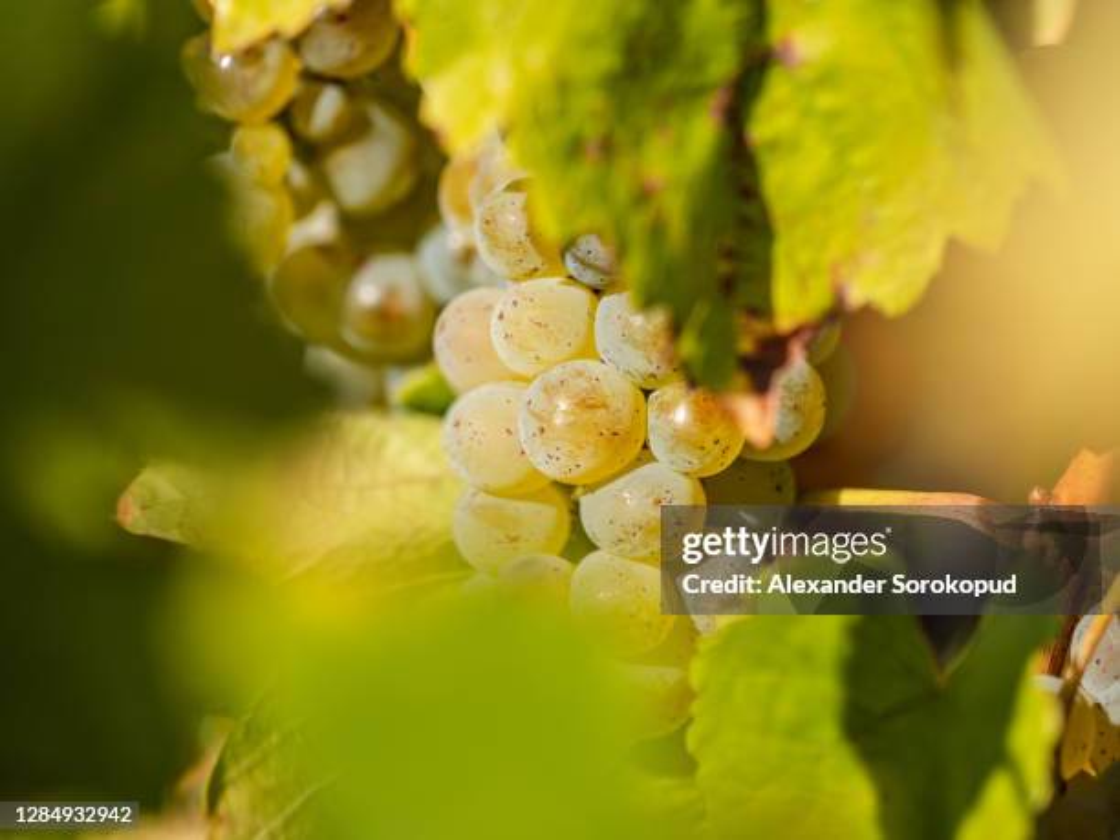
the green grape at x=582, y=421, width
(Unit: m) About 0.014 m across.
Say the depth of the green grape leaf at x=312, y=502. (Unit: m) The green grape leaf at x=312, y=502 sits about 0.257 m away.
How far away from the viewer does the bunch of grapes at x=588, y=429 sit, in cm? I'd say 22.4 cm.
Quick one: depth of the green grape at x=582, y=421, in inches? Maybe 8.8 in.
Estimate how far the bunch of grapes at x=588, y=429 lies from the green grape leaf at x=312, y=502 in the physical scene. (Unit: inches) I'd say 1.9 in.
